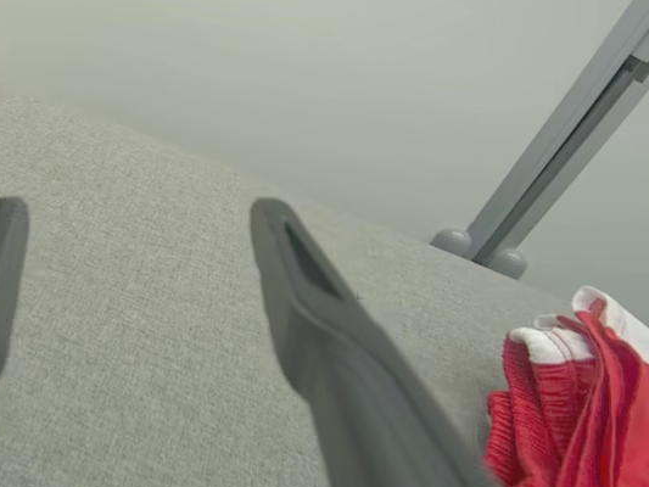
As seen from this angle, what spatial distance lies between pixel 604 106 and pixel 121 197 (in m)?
0.564

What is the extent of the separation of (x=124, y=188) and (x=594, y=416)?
0.886ft

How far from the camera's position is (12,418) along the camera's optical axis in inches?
8.76

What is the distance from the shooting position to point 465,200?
0.787 m

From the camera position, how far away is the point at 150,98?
28.81 inches

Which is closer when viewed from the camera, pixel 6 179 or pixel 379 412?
pixel 379 412

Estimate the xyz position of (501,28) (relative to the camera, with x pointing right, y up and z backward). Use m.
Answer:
(0.180, 0.225, -0.666)

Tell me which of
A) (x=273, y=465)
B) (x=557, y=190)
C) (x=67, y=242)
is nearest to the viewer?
(x=273, y=465)

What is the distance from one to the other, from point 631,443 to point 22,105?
16.52 inches

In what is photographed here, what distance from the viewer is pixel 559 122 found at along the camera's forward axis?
28.49 inches

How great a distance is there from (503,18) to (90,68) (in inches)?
18.87

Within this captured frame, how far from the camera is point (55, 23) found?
681mm

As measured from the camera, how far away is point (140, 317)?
28.9cm

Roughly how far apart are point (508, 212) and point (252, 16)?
0.385m

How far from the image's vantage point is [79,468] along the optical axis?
222 millimetres

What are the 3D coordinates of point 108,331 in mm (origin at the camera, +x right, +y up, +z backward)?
(-100, -43, -273)

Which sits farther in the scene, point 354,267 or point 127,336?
point 354,267

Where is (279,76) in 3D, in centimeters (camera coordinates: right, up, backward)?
(-5.0, 19.8, -70.6)

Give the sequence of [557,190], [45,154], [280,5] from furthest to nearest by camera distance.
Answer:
[557,190]
[280,5]
[45,154]

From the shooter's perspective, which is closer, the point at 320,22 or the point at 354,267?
the point at 354,267

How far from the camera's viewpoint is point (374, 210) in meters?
0.802

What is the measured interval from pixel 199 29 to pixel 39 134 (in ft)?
1.134

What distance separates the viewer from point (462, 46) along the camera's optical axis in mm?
678
